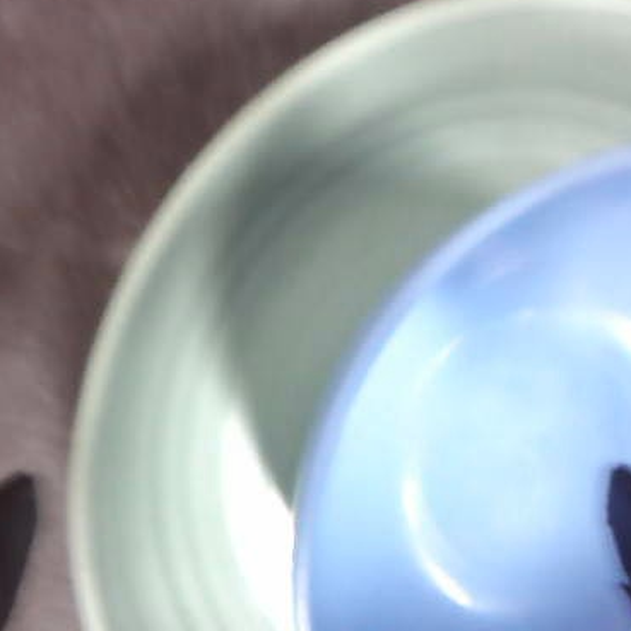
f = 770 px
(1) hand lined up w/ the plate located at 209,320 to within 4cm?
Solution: yes
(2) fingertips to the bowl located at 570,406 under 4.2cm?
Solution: no
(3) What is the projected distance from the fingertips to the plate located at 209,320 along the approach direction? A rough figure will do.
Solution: The plate located at 209,320: 4cm.
